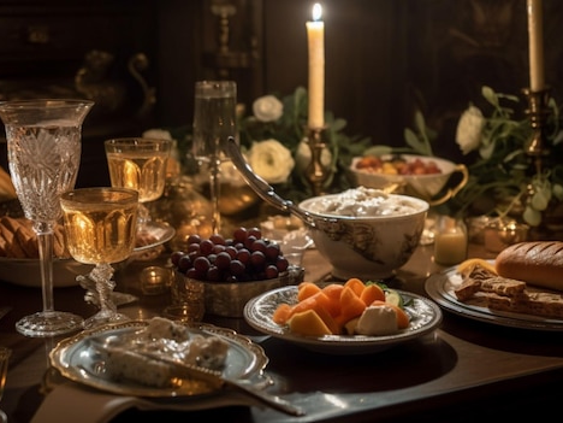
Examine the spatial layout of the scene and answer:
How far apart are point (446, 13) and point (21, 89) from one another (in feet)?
4.46

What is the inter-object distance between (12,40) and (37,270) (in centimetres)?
185

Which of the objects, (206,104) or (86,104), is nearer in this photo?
(86,104)

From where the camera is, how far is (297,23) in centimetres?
327

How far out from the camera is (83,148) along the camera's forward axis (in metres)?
3.41

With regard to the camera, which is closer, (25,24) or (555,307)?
(555,307)

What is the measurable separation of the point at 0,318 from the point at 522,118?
5.10 ft

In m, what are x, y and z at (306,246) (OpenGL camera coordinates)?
(0.04, -0.06, -1.88)

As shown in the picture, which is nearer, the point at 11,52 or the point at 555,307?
the point at 555,307

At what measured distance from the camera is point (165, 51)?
3628 millimetres

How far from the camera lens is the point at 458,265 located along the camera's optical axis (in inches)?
68.6

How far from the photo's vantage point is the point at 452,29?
9.54 feet

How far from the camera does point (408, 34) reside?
3.11 m

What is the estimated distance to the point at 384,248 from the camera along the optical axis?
67.8 inches

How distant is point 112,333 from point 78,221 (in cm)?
17

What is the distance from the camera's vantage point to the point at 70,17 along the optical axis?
135 inches

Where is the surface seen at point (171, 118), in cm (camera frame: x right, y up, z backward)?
(-38, 32, -362)

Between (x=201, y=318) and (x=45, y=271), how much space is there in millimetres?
238

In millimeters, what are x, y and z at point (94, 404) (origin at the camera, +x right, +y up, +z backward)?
(-209, -215, -1164)

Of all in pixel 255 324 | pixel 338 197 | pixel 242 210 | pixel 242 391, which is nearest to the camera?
pixel 242 391

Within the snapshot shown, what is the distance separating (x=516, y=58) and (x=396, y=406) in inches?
64.4

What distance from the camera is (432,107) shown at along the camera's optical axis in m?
3.03

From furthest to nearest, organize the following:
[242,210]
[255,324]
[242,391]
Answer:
[242,210] → [255,324] → [242,391]
